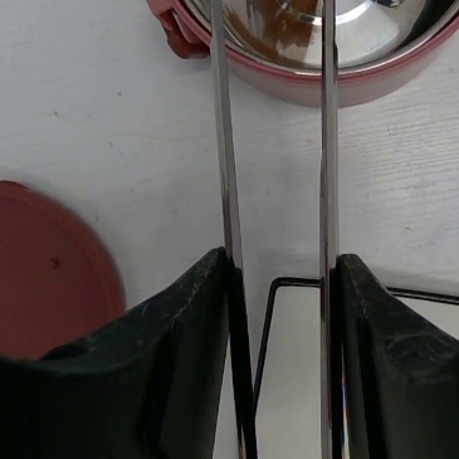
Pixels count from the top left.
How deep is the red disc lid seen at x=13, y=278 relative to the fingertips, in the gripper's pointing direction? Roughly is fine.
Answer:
6 cm
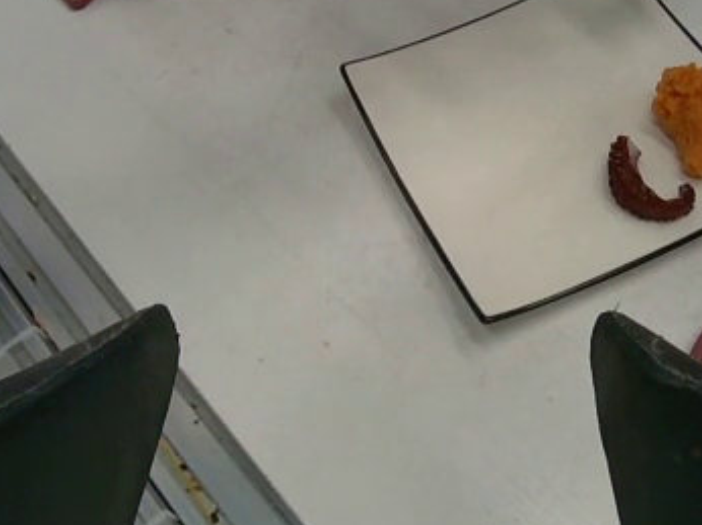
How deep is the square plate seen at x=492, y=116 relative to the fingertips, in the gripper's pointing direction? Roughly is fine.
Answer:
30 cm
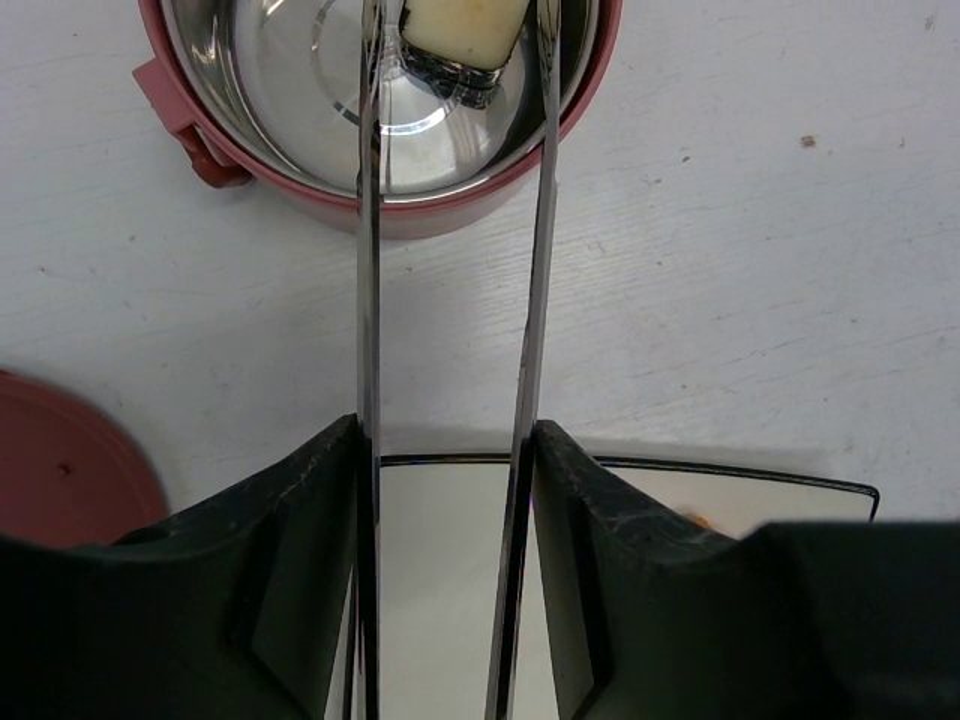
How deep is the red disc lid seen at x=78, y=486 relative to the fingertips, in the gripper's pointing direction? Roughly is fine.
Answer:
3 cm
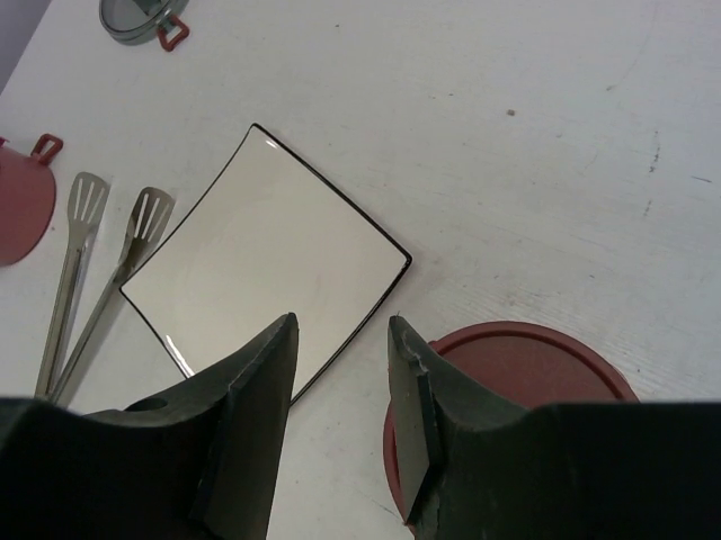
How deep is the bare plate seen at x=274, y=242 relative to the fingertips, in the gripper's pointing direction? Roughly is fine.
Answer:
19 cm
